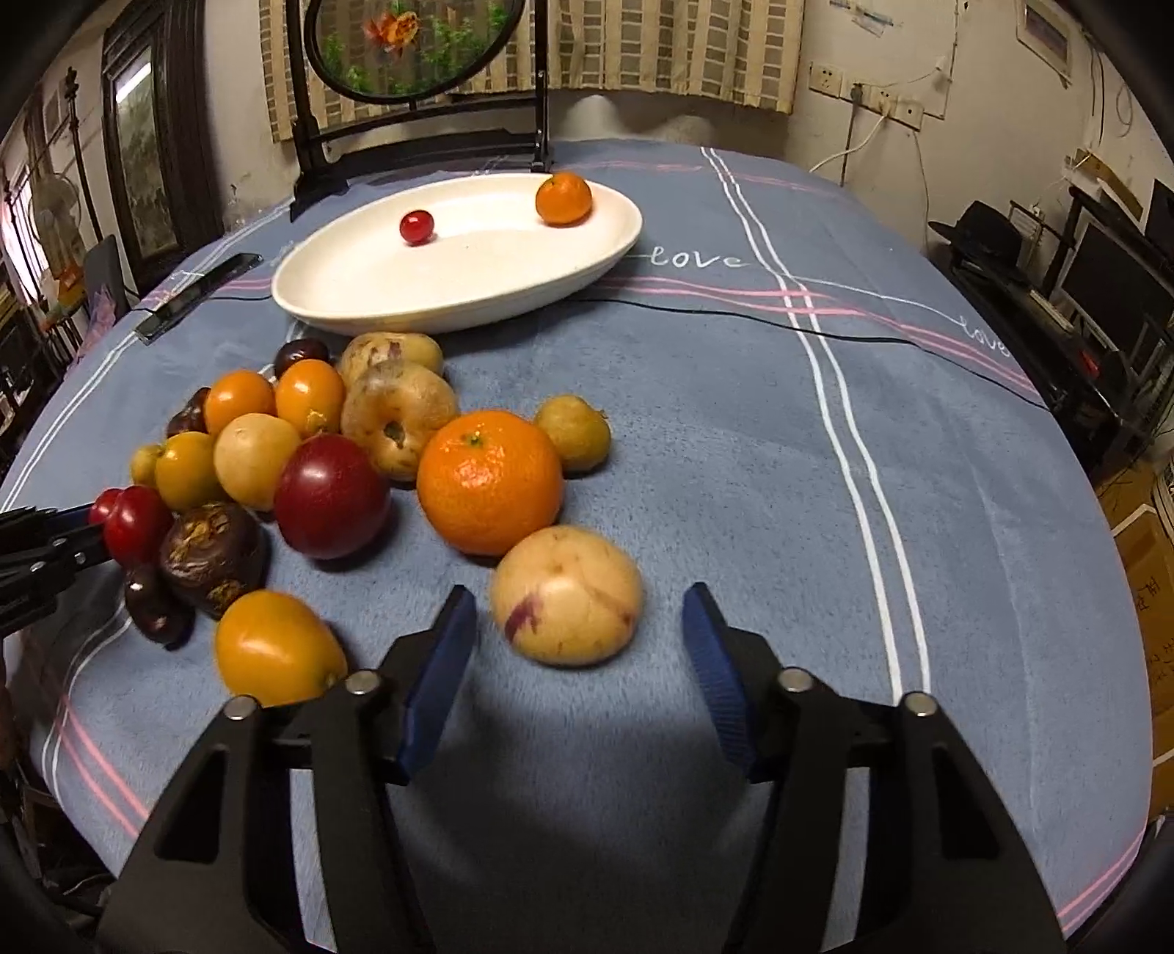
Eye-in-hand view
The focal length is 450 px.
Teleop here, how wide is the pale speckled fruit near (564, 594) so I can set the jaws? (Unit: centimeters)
3.9 centimeters.
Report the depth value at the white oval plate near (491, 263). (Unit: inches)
10.7 inches.
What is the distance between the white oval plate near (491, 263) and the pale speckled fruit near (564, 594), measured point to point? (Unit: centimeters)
24.6 centimeters.
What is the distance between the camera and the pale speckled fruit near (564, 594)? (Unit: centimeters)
10.6 centimeters.
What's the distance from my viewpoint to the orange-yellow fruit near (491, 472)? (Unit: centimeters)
12.3 centimeters.
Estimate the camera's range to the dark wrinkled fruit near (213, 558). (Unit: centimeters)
11.4 centimeters.
